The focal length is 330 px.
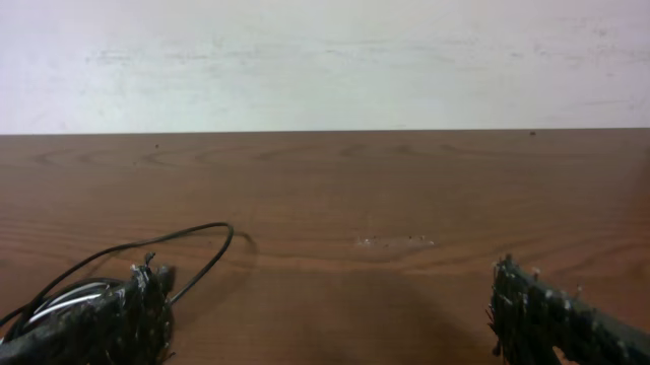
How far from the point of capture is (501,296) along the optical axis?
8.8cm

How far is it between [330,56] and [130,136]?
41.0cm

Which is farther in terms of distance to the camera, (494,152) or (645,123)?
(645,123)

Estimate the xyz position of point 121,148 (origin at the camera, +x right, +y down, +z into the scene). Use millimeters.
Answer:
(-357, -58, 582)

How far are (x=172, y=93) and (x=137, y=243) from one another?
1.071 ft

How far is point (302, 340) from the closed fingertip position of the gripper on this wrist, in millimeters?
190

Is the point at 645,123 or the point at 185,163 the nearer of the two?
the point at 185,163

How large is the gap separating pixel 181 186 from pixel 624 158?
640 mm

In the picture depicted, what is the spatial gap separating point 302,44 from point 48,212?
0.434 metres

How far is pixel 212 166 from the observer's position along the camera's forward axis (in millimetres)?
508

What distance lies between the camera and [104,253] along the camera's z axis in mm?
353

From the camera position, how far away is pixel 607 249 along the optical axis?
324 millimetres

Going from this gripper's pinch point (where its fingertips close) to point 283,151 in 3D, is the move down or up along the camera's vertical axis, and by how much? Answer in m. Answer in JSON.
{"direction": "up", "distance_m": 0.083}

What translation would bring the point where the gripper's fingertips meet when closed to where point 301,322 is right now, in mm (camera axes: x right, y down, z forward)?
(-17, 83, 178)

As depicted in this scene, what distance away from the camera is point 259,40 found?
538 millimetres

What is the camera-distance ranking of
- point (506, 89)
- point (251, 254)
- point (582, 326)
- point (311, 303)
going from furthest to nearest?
point (506, 89) → point (251, 254) → point (311, 303) → point (582, 326)

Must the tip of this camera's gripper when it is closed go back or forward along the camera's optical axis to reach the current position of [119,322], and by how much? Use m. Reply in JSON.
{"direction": "back", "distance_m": 0.018}

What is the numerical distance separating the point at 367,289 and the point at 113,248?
0.276 meters

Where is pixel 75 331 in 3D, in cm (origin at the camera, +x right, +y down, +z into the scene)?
(-5.0, 3.0, 6.6)

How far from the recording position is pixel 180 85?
583 millimetres

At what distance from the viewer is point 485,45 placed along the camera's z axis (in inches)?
20.81

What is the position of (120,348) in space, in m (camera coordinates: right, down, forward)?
(-0.049, 0.041, 0.079)

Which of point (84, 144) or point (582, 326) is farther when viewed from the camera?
point (84, 144)

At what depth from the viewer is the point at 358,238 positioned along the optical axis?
0.356 meters

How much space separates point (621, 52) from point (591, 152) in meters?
0.184

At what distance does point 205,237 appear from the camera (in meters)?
0.369

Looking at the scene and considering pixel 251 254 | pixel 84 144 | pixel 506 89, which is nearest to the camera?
pixel 251 254
